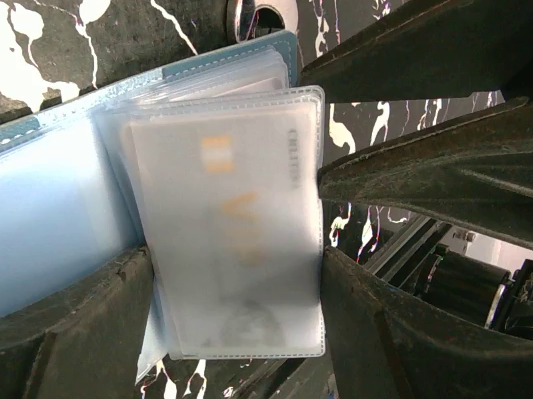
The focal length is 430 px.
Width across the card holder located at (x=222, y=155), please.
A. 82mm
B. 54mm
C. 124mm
B. 54mm
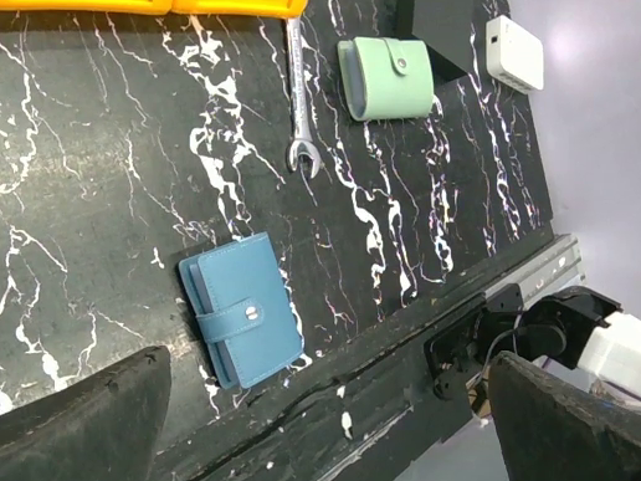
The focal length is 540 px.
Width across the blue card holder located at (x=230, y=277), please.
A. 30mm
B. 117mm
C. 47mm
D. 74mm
D. 74mm
